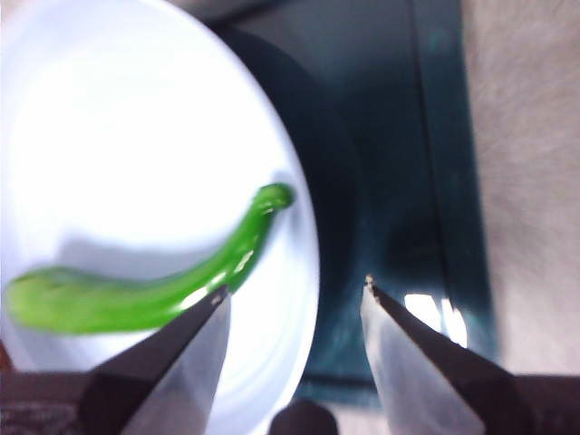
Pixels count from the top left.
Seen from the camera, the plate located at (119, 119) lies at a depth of 18.9 cm.
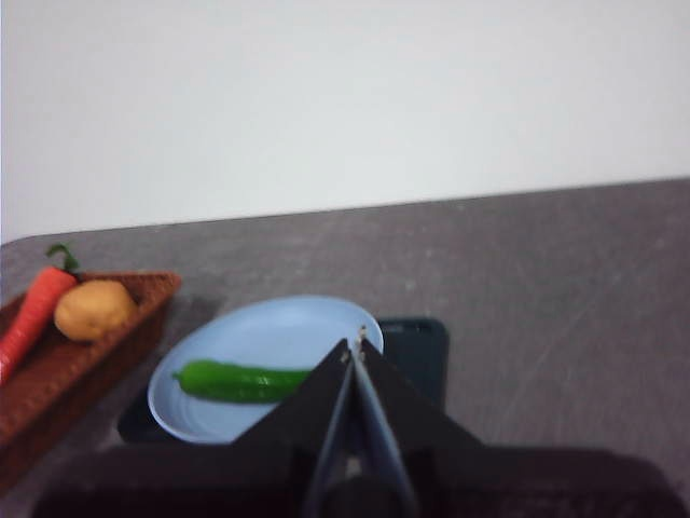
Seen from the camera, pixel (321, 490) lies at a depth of 8.2 cm.
